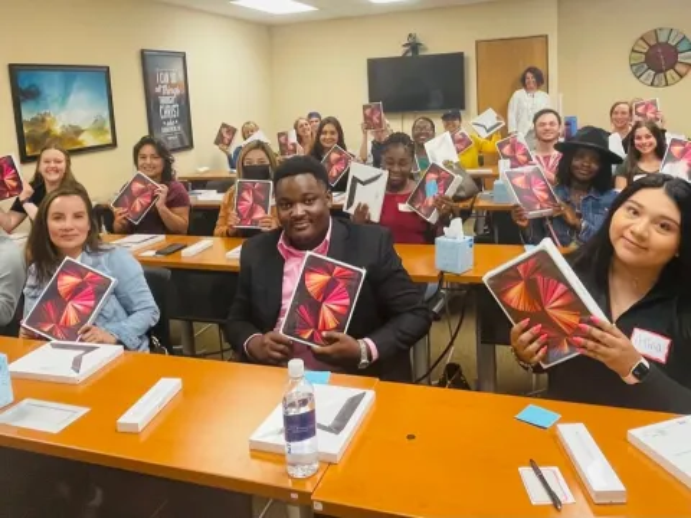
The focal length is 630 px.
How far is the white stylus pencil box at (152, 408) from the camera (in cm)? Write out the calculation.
Opposite edges: (122, 432), (177, 377)
Physical span ≈ 19.0 cm
Span in pixels = sqrt((177 - 122)^2 + (432 - 377)^2) = 78 px
Distance = focal length * physical span / span in pixels = 630 * 19.0 / 78 = 153.5 cm
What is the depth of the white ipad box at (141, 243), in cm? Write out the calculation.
Opposite edges: (114, 244), (164, 234)
Physical span ≈ 29.8 cm
Span in pixels = sqrt((164 - 114)^2 + (244 - 234)^2) = 51 px
Distance = focal length * physical span / span in pixels = 630 * 29.8 / 51 = 368.1 cm
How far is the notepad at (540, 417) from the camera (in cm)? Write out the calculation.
Opposite edges: (520, 410), (556, 422)
Physical span ≈ 8.6 cm
Span in pixels = sqrt((556 - 520)^2 + (422 - 410)^2) = 38 px
Distance = focal length * physical span / span in pixels = 630 * 8.6 / 38 = 142.6 cm
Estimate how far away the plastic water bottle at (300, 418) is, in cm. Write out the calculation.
Opposite edges: (294, 358), (303, 478)
Physical span ≈ 23.9 cm
Span in pixels = sqrt((303 - 294)^2 + (478 - 358)^2) = 120 px
Distance = focal length * physical span / span in pixels = 630 * 23.9 / 120 = 125.5 cm
